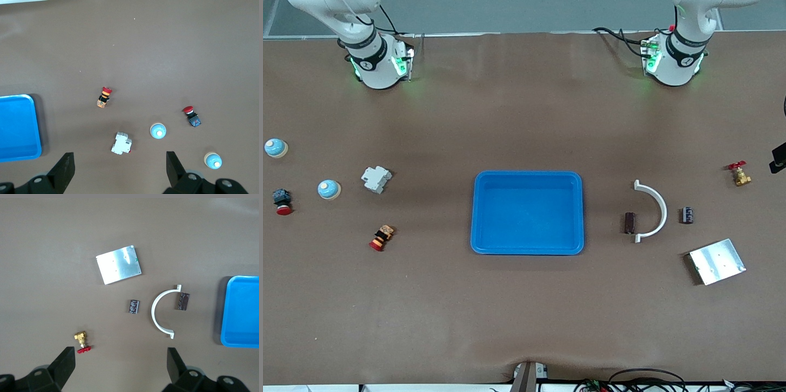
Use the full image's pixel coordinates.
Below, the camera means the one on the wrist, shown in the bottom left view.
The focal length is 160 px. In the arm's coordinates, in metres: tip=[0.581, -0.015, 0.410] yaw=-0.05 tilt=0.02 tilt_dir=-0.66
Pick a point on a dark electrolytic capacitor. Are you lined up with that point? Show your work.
Dark electrolytic capacitor: at (134, 307)
Spot straight below the gripper: (126, 302)
Gap right in the image ≈ 0.028 m
Gap up in the image ≈ -0.012 m
Image right, in the arm's axes = (cos(yaw), sin(yaw)) = (cos(-0.05), sin(-0.05)) = (0.999, -0.050)
Image up, in the arm's axes = (-sin(yaw), cos(yaw)) = (0.050, 0.999)
Move = gap right · image right + gap up · image up = 0.028 · (0.999, -0.050) + (-0.012) · (0.050, 0.999) = (0.027, -0.013) m
New position = tip + move = (0.581, -0.015) + (0.027, -0.013) = (0.608, -0.028) m
Length of the move = √(0.027² + (-0.013)²) = 0.030 m
Lined up (within 0.02 m)? 0.030 ≥ 0.02, so no
